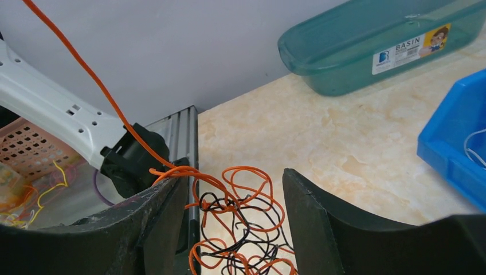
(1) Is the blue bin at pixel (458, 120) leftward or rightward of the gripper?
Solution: The blue bin at pixel (458, 120)? right.
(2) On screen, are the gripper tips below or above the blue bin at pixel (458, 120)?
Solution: The gripper tips appear below the blue bin at pixel (458, 120) in the photo.
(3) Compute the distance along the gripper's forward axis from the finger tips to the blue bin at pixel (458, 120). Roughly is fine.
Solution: 0.10m more.
